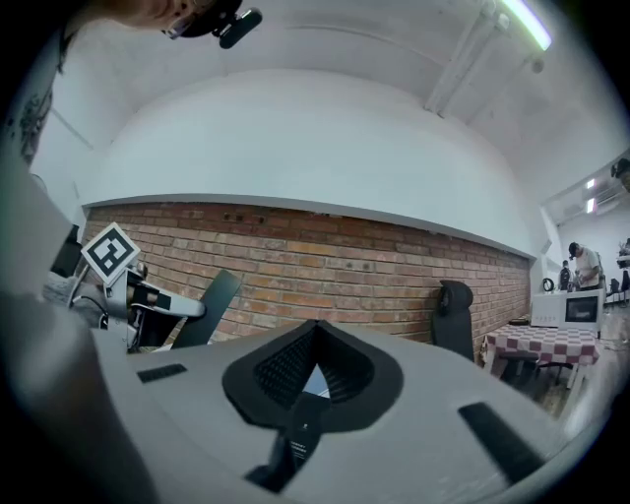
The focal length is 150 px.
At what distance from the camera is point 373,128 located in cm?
73.5

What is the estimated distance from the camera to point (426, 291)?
0.667m

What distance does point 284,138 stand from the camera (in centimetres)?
66.6

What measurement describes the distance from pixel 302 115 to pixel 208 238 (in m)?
0.899

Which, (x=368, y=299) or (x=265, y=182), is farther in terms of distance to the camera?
(x=368, y=299)

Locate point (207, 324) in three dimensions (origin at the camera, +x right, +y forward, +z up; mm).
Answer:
(-167, 180, -116)

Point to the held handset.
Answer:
[240, 30]

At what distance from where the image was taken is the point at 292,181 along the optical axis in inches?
23.71

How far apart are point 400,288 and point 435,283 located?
0.245 meters

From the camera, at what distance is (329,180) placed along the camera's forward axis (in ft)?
2.014

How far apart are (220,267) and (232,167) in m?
0.482

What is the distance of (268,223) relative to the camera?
698 millimetres

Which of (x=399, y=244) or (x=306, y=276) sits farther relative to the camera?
(x=399, y=244)

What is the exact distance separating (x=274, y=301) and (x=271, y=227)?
0.345 m

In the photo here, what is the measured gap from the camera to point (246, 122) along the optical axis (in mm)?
694

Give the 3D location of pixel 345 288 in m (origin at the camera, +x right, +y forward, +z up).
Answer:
(0.126, 0.649, -0.183)

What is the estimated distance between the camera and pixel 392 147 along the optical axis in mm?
704
